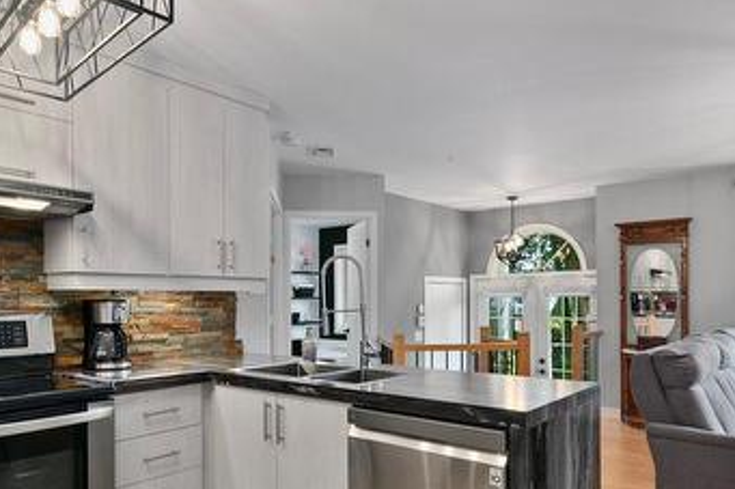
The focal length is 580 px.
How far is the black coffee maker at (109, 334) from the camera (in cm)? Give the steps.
Edges: (105, 298), (106, 371)
Real size ~ 34.9 cm
Size in pixels = sqrt((106 - 105)**2 + (371 - 298)**2) = 73 px
Distance = focal length * real size / size in pixels = 580 * 34.9 / 73 = 277.3 cm
